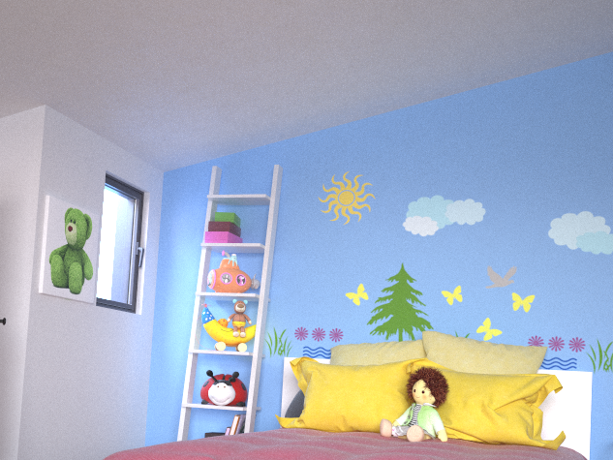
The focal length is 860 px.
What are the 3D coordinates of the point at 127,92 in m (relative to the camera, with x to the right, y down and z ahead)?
(-0.80, -0.61, 3.90)

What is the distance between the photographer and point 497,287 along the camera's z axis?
14.3 feet

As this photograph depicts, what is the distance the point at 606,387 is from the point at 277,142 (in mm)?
2159

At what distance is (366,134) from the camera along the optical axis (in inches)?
185

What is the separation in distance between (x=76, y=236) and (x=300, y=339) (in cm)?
131

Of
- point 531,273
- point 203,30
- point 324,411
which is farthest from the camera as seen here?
point 531,273

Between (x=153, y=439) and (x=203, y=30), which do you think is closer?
(x=203, y=30)

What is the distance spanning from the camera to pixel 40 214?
3.80 m

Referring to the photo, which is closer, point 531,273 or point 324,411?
point 324,411

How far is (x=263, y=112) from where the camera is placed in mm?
4401

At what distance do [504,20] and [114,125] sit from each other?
1.87m

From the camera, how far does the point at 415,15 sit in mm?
3678

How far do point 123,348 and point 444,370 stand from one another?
1.74 meters

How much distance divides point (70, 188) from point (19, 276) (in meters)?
0.52

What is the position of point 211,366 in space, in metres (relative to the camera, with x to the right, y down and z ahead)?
(-0.53, 0.76, 4.70)

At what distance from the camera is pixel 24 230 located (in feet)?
12.4

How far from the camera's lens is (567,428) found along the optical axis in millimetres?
4059

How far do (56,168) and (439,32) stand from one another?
1814 mm

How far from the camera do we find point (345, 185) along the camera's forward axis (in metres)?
4.68

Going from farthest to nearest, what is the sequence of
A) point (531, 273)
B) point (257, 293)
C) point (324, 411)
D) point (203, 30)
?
point (257, 293), point (531, 273), point (324, 411), point (203, 30)

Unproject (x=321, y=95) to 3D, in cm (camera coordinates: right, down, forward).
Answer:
(8, -66, 432)

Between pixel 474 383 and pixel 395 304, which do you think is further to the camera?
pixel 395 304

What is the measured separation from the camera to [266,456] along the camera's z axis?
2547 mm
